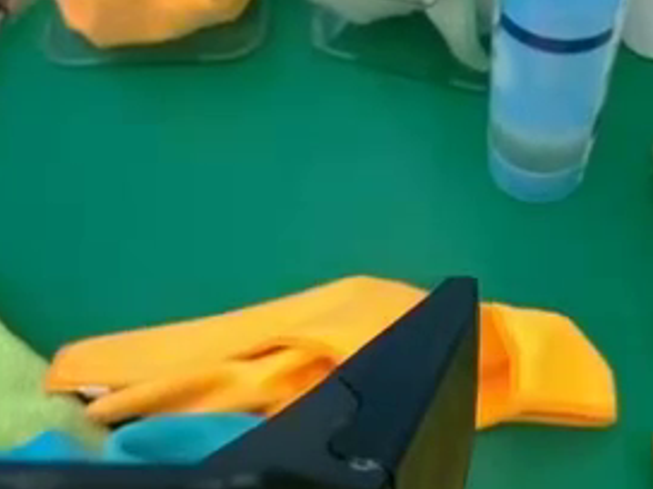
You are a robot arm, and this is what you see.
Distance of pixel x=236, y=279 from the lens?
17 inches
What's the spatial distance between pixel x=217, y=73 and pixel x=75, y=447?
10 inches
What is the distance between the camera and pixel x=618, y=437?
14 inches
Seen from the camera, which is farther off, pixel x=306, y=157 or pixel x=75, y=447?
pixel x=306, y=157
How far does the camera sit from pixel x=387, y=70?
19 inches
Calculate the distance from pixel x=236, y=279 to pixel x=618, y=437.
8 inches
